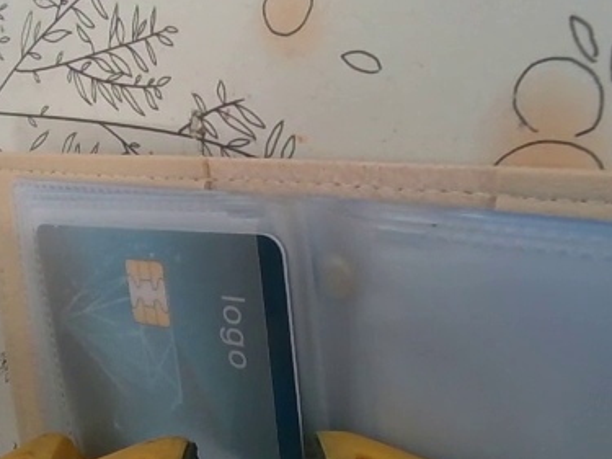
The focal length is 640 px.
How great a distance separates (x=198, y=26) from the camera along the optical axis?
102mm

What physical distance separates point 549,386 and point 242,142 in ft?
0.180

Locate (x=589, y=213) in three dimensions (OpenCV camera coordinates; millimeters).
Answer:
(31, -2, 74)

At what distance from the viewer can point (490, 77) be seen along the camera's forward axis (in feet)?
0.256

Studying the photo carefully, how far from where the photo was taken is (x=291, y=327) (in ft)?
0.314

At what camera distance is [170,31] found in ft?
0.346

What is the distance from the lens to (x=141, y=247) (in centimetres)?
10.6

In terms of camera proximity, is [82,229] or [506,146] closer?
[506,146]

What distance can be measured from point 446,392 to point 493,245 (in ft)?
0.069

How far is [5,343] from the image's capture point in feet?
0.495

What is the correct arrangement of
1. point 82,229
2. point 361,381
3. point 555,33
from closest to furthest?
1. point 555,33
2. point 361,381
3. point 82,229

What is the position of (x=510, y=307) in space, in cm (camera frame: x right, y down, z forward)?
(2.5, 1.0, 8.1)

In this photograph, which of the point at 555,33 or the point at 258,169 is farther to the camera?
the point at 258,169

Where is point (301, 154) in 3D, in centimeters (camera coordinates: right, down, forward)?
(-0.1, -1.1, 9.5)

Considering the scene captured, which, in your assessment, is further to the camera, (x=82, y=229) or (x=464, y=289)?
(x=82, y=229)

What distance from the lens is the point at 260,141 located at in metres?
0.098

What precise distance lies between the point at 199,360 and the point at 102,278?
26 millimetres

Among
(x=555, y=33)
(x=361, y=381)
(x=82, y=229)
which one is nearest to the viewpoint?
(x=555, y=33)

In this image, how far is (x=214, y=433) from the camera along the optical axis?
105 mm

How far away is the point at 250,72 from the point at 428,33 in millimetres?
29

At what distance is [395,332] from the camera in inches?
3.54

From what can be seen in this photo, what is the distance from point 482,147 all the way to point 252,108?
3.6 cm

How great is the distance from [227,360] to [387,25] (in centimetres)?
5.4
